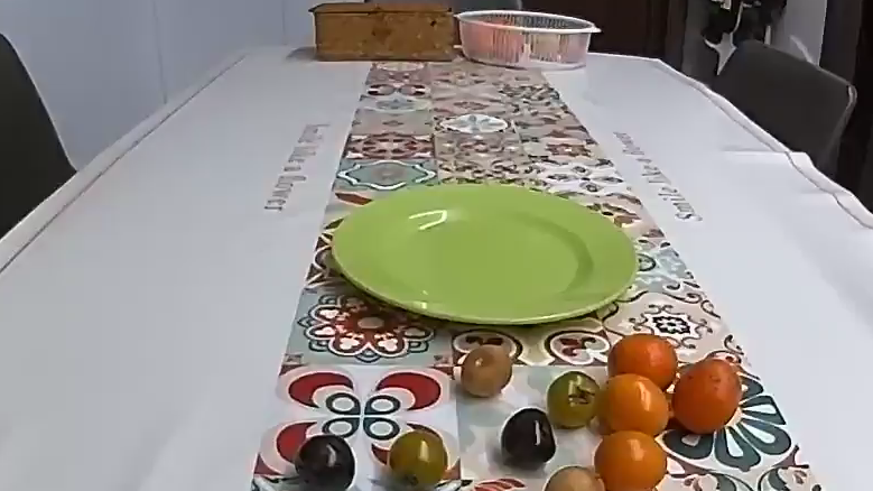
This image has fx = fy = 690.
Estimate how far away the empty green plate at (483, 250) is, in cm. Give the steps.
True span ≈ 22.0 cm
Edge pixels: (331, 247), (637, 258)
Apparent span = √((637 − 331)² + (258 − 247)²) = 306 px
Distance = focal length × true span / apparent span = 690 × 22.0 / 306 = 49.6 cm
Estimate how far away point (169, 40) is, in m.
2.111
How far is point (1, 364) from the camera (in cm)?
40.9
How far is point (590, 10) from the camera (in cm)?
239.5
